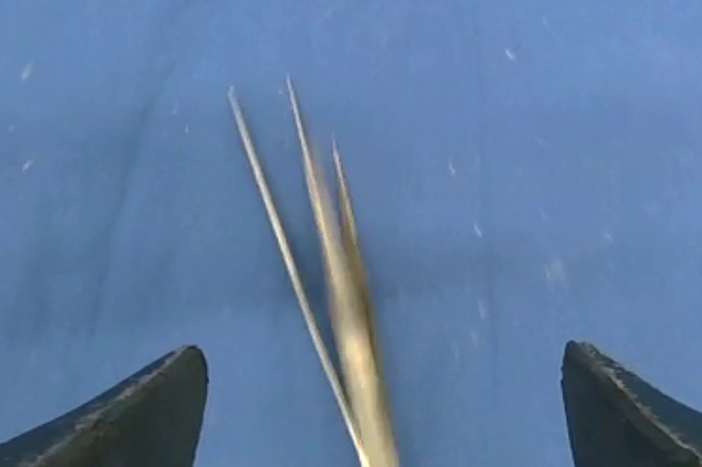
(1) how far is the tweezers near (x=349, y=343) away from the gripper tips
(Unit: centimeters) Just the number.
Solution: 8.2
